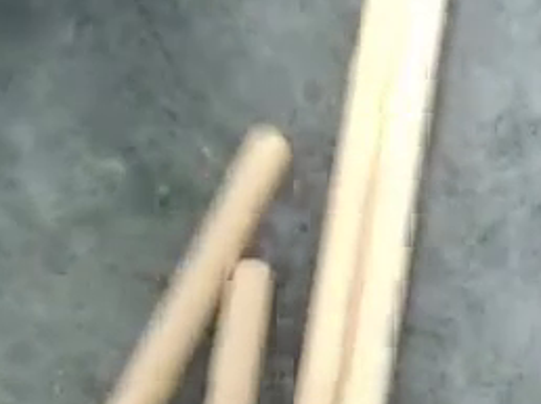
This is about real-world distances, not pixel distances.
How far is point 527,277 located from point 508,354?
11 mm

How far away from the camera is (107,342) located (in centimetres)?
13.4

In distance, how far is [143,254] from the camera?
13.7 centimetres

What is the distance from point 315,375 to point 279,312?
1.2cm

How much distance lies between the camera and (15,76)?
14.6 centimetres

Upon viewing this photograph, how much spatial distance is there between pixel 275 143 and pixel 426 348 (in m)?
0.036

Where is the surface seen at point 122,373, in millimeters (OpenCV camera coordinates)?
(-21, 24, 132)

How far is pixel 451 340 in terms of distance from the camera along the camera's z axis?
0.131 m

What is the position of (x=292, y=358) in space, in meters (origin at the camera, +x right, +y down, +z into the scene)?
(0.003, 0.022, 0.133)

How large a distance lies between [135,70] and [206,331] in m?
0.041

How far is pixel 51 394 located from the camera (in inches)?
5.17

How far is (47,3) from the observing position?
0.149 meters

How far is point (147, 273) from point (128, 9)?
4.1 cm

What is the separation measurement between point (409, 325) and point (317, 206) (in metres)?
0.022

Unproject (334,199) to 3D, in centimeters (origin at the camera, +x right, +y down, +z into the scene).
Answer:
(0.9, 0.0, 13.4)

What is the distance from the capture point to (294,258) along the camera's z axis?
13.6 cm

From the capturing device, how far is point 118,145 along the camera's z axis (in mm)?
142

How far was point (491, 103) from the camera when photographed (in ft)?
0.462
